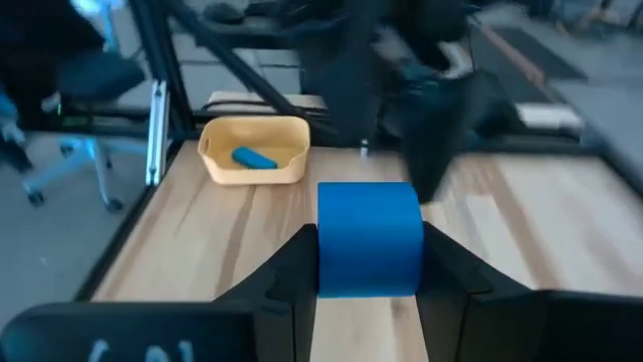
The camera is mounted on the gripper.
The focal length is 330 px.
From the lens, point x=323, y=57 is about 143 mm away.
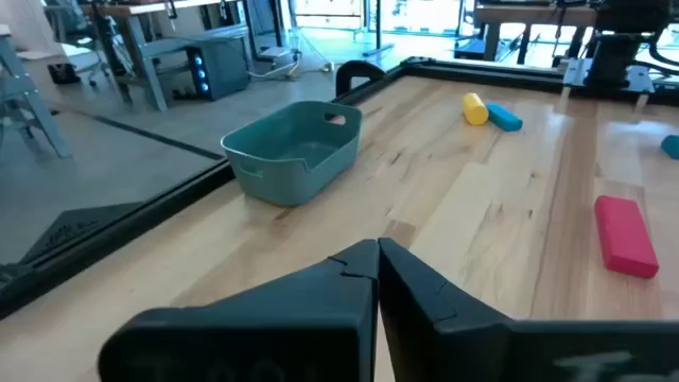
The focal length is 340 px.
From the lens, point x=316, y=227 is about 326 mm away.
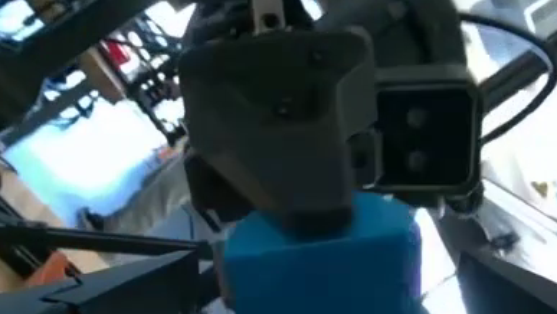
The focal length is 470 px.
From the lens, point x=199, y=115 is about 137 mm away.
